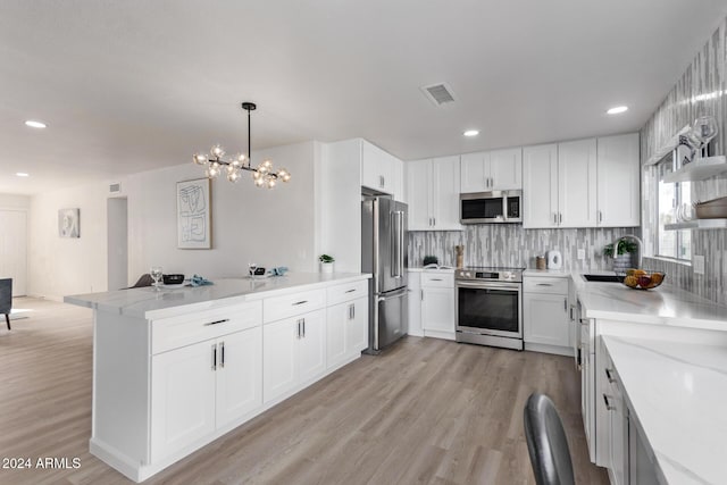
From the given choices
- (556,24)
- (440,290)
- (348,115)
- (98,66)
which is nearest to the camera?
(556,24)

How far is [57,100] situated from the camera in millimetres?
2939

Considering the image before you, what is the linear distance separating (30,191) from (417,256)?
8.48 m

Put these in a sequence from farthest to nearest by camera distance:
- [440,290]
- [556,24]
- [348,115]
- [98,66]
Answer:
[440,290] → [348,115] → [98,66] → [556,24]

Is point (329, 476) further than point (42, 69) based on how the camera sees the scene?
No

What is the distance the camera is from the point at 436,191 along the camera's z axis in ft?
16.1

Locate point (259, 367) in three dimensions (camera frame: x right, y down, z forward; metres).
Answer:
(-0.73, 0.88, 2.55)

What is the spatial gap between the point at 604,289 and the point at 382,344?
7.35 ft

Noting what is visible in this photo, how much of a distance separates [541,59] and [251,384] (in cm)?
285

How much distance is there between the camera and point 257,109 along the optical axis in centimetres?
317

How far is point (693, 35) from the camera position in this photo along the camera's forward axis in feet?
6.69

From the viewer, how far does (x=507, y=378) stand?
328cm

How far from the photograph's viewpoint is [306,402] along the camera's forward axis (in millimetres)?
2812

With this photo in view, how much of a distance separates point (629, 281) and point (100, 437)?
3.58 metres

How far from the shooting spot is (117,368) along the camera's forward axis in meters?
2.02

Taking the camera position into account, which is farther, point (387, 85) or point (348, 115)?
point (348, 115)

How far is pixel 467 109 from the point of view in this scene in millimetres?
3176

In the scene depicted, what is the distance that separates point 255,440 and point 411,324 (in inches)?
111

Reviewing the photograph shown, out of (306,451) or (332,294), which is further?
(332,294)

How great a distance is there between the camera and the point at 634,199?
383 cm

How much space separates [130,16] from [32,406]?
9.41 ft

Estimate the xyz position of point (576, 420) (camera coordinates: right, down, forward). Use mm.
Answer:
(1475, 1235, 2514)

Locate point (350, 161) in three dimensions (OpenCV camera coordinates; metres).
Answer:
(-0.15, -0.91, 4.11)
